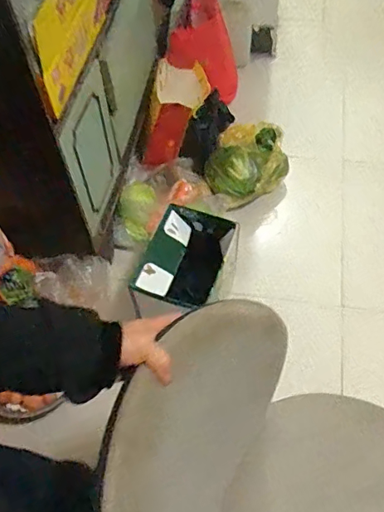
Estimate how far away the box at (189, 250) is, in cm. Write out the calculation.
Edges: (203, 211), (168, 304)
True size ≈ 27.3 cm
Size in pixels = √((203 - 168)² + (304 - 211)²) = 99 px
Focal length ≈ 480 px
Distance = focal length · true size / size in pixels = 480 · 27.3 / 99 = 132.4 cm
